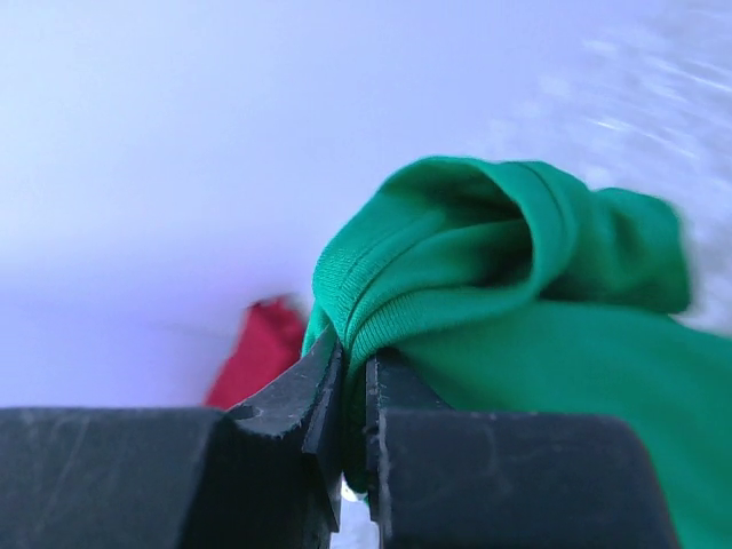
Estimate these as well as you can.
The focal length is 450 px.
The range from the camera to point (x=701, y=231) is 44.4 cm.
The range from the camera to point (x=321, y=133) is 68.5 cm.
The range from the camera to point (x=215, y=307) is 102.4 cm.
